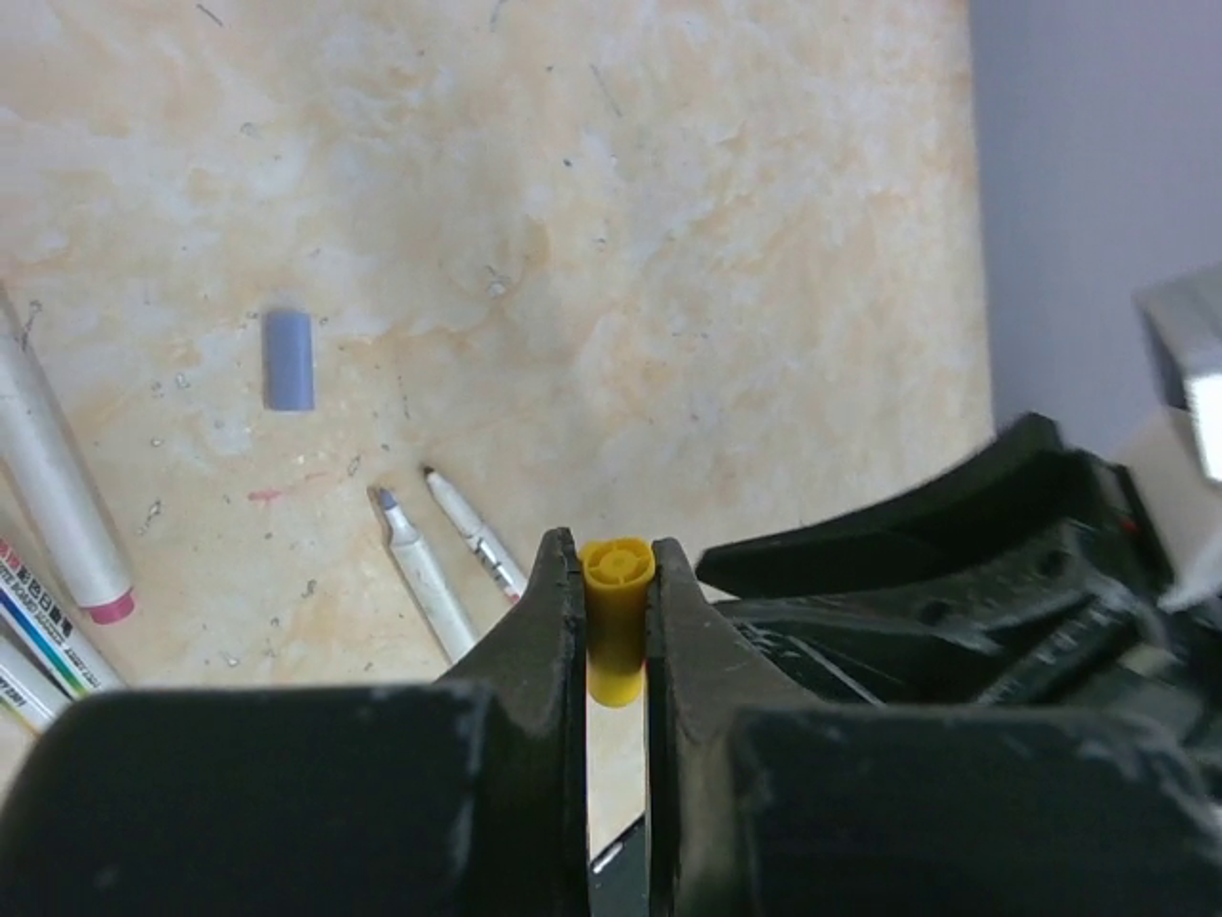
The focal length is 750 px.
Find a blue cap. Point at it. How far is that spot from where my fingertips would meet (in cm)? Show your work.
Where the fingertips would meet: pixel (625, 555), depth ≈ 14.9 cm
Blue cap: pixel (287, 325), depth ≈ 22.8 cm
Ahead = object depth − fingertip depth = 22.8 − 14.9 = 7.9 cm
Right of the fingertips ≈ -10.3 cm
Down from the fingertips ≈ -6.0 cm
Distance = √(ahead² + right² + down²) = √(7.9² + (-10.3)² + (-6.0)²) = 14.3 cm
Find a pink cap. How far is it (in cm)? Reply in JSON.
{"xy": [117, 610], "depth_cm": 20.1}
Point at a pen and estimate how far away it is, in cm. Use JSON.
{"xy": [485, 545], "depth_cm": 29.0}
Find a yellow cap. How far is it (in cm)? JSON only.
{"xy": [617, 568], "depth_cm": 12.4}
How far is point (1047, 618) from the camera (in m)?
0.185
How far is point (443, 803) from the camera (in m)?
0.040
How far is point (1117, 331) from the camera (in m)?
0.582
